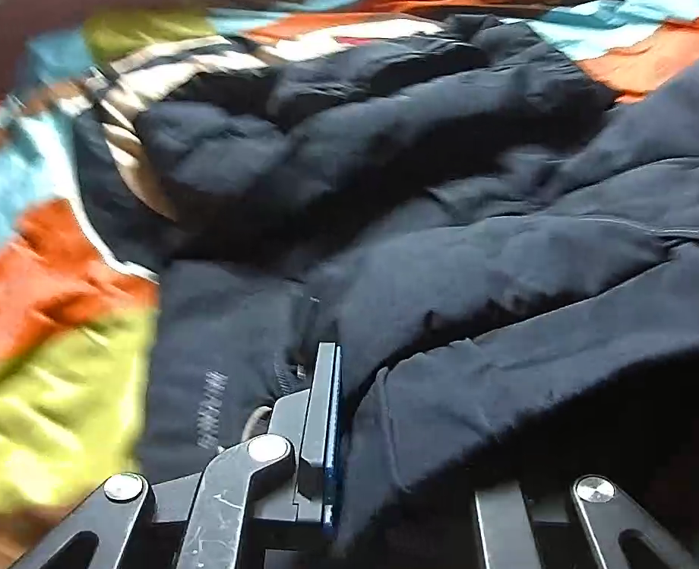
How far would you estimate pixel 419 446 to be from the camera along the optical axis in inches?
3.20

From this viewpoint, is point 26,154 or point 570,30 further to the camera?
point 570,30

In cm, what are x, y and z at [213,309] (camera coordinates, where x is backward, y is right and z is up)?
(-29.1, -8.8, -1.7)

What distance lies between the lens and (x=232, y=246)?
14.02 inches

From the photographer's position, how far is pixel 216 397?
8.29 inches

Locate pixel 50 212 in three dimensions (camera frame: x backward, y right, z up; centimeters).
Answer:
(-43.1, -32.9, 7.1)

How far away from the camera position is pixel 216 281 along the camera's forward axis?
0.323 meters

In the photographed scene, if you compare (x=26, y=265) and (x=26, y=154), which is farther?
(x=26, y=154)

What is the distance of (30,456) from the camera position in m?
0.243

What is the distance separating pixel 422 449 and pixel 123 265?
39.3 centimetres

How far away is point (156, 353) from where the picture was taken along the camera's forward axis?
259mm

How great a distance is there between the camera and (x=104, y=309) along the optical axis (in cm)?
36.2

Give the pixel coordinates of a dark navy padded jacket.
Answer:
(504, 211)

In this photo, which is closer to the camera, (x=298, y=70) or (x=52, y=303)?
(x=52, y=303)

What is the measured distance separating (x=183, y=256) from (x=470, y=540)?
34.1cm

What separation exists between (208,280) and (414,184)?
17.2cm

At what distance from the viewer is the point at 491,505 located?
0.067m

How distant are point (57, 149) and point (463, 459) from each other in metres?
0.603
